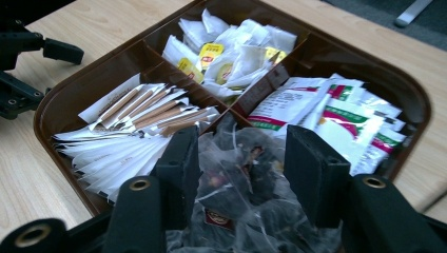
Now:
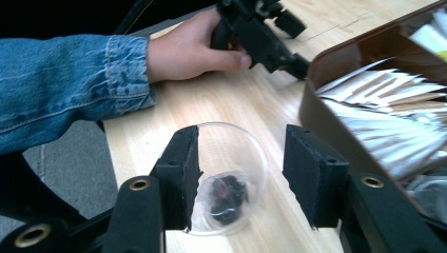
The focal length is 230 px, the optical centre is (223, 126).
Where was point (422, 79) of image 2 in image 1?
[172, 87]
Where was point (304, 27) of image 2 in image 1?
[84, 51]
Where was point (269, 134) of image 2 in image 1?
[46, 179]
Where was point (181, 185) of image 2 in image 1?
on the gripper
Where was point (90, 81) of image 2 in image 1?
out of view
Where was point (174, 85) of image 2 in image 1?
out of view
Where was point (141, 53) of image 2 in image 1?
out of view
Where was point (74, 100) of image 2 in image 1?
out of view
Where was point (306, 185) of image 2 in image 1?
on the gripper
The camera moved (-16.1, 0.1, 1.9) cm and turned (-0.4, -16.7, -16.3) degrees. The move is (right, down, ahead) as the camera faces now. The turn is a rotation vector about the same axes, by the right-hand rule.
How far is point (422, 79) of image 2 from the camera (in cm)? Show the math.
Match in image 1: (172, 87)
Lens distortion: small
Corrected for the turn = (172, 87) rotated by (0.4, 16.7, 16.3) degrees = (252, 83)
Disparity in x = 252 − 422 = -170 px
Pixels from centre = 252 − 223 = 29 px
Depth = (focal length × move right − pixels from centre × move ahead) ÷ disparity = (230 × (-16.1) − 29 × 1.9) ÷ (-170) = (-3703 − 55.1) ÷ (-170) = -3758.1 ÷ (-170) = 22.1 cm
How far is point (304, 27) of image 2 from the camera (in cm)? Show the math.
Match in image 1: (84, 51)
Lens distortion: small
Corrected for the turn = (84, 51) rotated by (0.4, 16.7, 16.3) degrees = (186, 34)
Disparity in x = 186 − 304 = -118 px
Pixels from centre = 186 − 223 = -37 px
Depth = (focal length × move right − pixels from centre × move ahead) ÷ disparity = (230 × (-16.1) − (-37) × 1.9) ÷ (-118) = (-3703 − (-70.3)) ÷ (-118) = -3632.7 ÷ (-118) = 30.8 cm
